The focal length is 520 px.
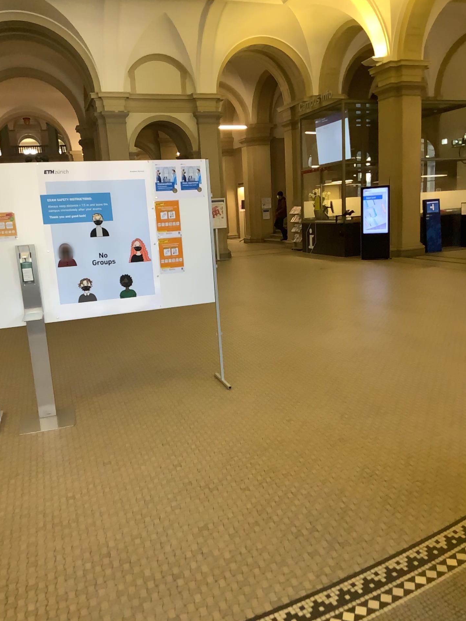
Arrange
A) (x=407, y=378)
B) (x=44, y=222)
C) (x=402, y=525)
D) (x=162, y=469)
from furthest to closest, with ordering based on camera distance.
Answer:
(x=407, y=378) → (x=44, y=222) → (x=162, y=469) → (x=402, y=525)

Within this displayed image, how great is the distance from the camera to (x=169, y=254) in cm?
429

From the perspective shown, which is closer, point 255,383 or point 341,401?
point 341,401

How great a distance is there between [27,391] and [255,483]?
90.6 inches

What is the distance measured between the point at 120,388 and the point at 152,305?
841 mm

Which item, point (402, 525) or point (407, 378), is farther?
point (407, 378)

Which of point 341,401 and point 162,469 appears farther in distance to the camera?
point 341,401

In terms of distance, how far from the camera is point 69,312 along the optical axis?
4.00 meters

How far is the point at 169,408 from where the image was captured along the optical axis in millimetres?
4061

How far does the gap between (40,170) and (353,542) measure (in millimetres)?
3196

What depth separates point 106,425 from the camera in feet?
12.5

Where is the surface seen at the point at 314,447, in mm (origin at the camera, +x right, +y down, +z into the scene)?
(513, 863, 3296)

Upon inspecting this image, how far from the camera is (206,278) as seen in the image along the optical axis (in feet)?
14.5

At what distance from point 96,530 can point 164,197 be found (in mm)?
2578

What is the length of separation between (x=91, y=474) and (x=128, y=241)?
72.7 inches

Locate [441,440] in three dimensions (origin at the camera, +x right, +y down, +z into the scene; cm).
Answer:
(131, 81, 327)

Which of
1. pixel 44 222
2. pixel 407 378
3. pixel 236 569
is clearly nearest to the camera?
pixel 236 569

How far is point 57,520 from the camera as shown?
2657 mm

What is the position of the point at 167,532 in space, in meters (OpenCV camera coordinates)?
(-0.31, 1.06, 2.50)

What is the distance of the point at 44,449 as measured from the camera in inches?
137

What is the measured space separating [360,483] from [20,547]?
1.74 metres

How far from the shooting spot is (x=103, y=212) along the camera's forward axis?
159 inches

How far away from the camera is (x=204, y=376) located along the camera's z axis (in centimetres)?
469
